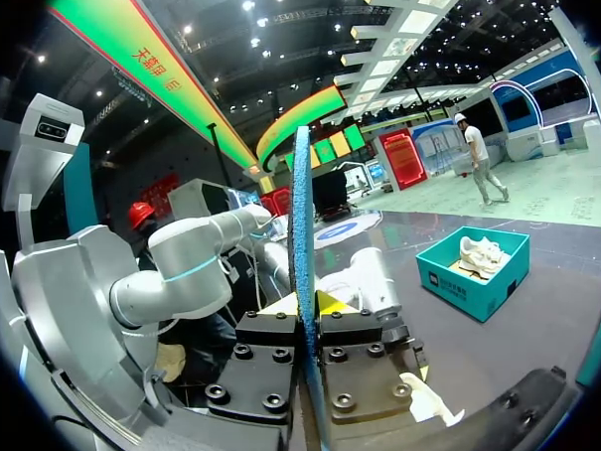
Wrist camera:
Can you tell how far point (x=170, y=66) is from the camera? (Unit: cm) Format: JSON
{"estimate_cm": 335.7}
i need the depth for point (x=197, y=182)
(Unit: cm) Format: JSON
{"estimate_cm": 497.7}
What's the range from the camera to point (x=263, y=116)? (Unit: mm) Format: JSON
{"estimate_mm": 7359}
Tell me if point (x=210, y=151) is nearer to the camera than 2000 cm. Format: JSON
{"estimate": true}
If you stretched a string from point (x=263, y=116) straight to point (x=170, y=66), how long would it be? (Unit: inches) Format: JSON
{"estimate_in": 174.3}
